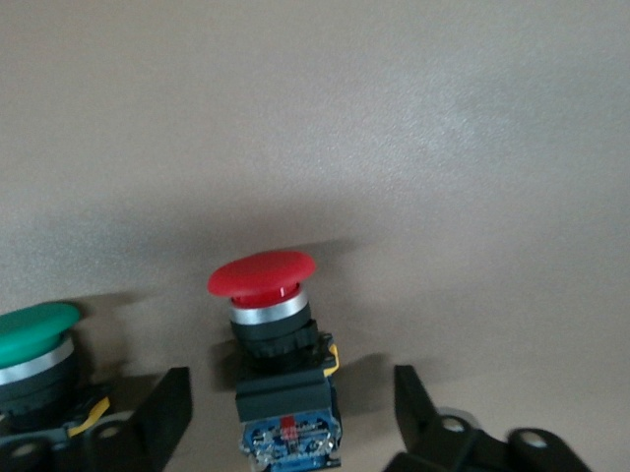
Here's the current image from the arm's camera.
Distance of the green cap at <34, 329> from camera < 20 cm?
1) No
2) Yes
2) Yes
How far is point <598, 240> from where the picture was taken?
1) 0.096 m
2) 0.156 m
2) 0.156 m
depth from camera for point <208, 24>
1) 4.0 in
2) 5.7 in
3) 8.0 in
2) 5.7 in
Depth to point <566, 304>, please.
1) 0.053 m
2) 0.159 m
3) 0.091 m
2) 0.159 m
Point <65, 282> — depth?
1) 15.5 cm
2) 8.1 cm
1) 15.5 cm
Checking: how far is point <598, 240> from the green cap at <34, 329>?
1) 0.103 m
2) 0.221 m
2) 0.221 m
